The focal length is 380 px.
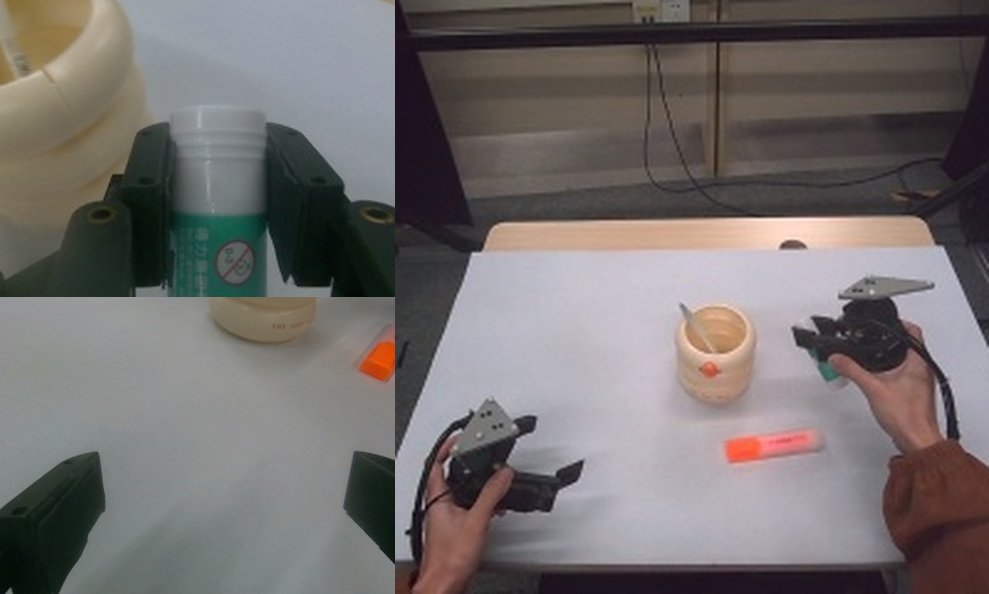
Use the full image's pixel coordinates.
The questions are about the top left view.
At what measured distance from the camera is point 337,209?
0.242 ft

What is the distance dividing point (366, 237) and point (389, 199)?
153mm

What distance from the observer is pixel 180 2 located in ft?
1.023

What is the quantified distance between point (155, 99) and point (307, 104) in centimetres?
9.8

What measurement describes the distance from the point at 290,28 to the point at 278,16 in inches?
0.67

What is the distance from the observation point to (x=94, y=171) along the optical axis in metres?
0.167

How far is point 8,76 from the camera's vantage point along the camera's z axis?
0.654 feet

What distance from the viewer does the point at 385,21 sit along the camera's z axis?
0.279 meters

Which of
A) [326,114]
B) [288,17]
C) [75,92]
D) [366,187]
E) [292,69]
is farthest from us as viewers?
[288,17]

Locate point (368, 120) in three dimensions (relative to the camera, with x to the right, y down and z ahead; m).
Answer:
(0.103, -0.017, 0.229)

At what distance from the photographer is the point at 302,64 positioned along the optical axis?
0.852ft

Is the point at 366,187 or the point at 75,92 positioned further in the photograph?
the point at 366,187

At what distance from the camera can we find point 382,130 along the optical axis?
0.224 metres

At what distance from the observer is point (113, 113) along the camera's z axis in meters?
0.160

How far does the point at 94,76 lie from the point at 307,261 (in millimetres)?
99

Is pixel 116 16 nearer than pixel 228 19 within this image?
Yes

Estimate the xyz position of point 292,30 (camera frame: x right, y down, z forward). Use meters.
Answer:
(0.071, -0.089, 0.281)

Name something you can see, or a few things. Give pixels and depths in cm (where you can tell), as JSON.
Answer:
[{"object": "green-and-white tube", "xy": [218, 227]}, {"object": "cream holder", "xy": [19, 139], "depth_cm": 13.3}]
